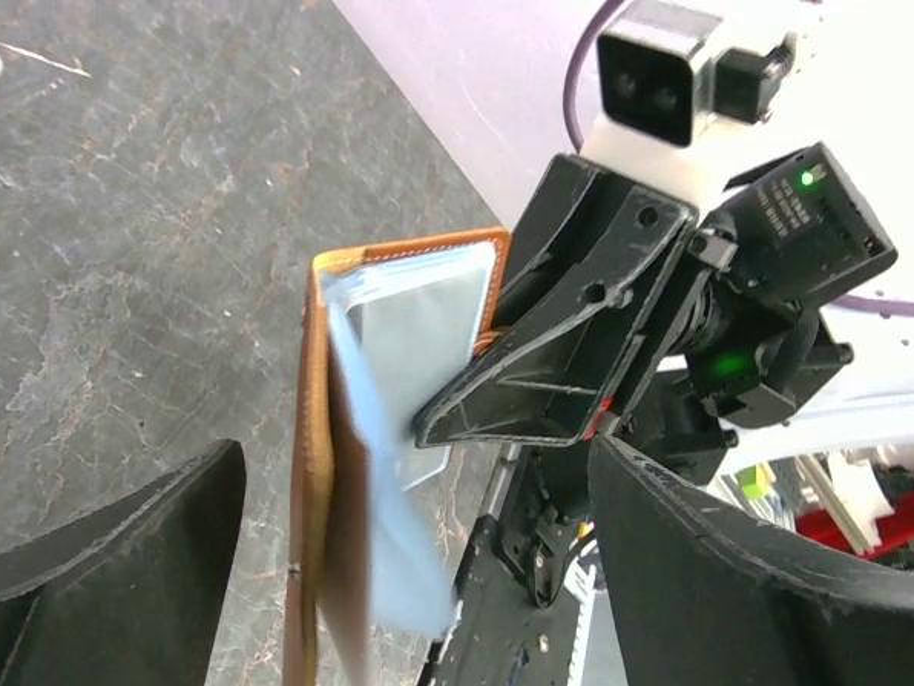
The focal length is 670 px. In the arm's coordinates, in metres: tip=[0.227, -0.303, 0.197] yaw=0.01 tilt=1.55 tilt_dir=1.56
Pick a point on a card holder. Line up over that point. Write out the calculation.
Card holder: at (324, 525)
Where the gripper would land: (90, 632)
Error right in the image ≈ -0.014 m, ignoring height (the point only appears right of the landing spot because of the viewpoint)
Error up in the image ≈ -0.018 m, ignoring height (the point only appears above the landing spot because of the viewpoint)
Image right, in the arm's axes = (cos(yaw), sin(yaw)) = (cos(0.01), sin(0.01)) = (1.000, 0.010)
Image up, in the arm's axes = (-sin(yaw), cos(yaw)) = (-0.010, 1.000)
Move = error right * image right + error up * image up = -0.014 * (1.000, 0.010) + (-0.018) * (-0.010, 1.000) = (-0.014, -0.018) m
Goal = tip + move = (0.227, -0.303) + (-0.014, -0.018) = (0.213, -0.321) m
Length of the move = sqrt((-0.014)^2 + (-0.018)^2) = 0.023 m
Lined up to begin with (within 0.02 m)? 0.023 >= 0.02, so no
